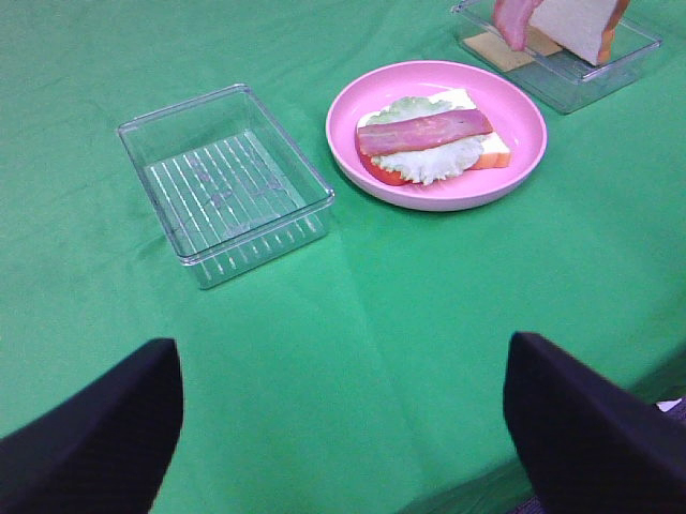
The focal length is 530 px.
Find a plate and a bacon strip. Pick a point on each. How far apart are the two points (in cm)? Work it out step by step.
Plate: pixel (516, 117), depth ~ 53.8 cm
Bacon strip: pixel (440, 129), depth ~ 50.5 cm
Difference across the image ~ 8.5 cm
Depth difference = 53.8 - 50.5 = 3.3 cm
Total distance = sqrt(difference across the image**2 + depth difference**2) = sqrt(8.5**2 + 3.3**2) = 9.1 cm
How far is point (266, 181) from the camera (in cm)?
51.0
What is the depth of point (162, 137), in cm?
52.2
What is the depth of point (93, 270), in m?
0.447
